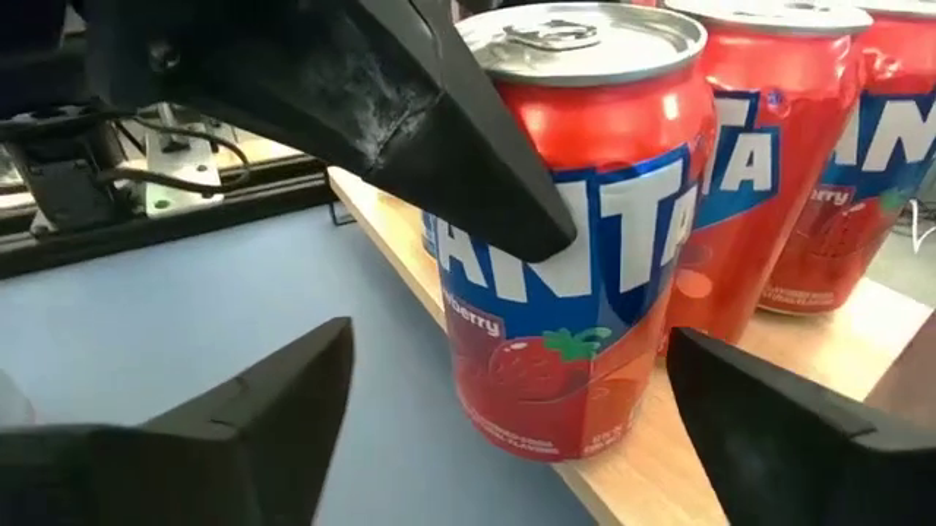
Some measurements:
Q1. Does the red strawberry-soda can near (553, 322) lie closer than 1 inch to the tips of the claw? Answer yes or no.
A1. Yes

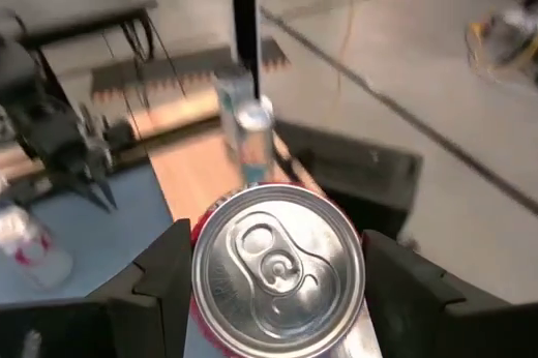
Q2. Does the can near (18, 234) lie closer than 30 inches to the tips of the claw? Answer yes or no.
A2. Yes

